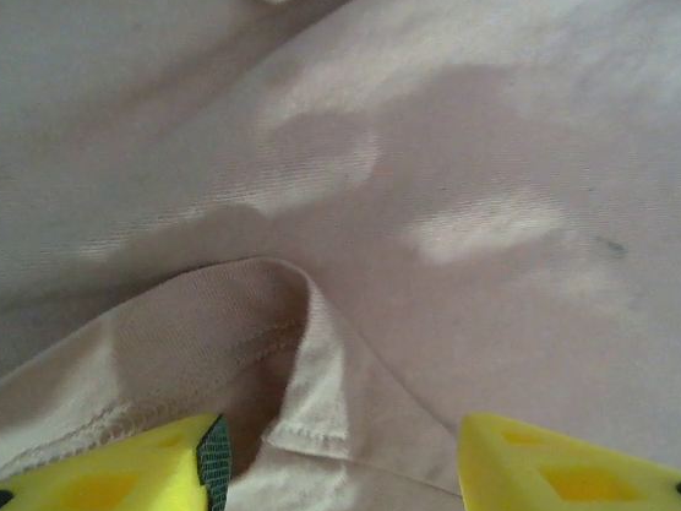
- Check the photo: how much farther is point (436, 396) than point (53, 266)? Reply in plain English.
- Roughly 0.031 m.
- Check the photo: how much farther is point (413, 123) than point (36, 229)? Reply in plain English.
- Roughly 0.025 m.
- Check the photo: how much farther is point (572, 286) than point (310, 321)? Reply in plain English.
- Roughly 0.025 m.
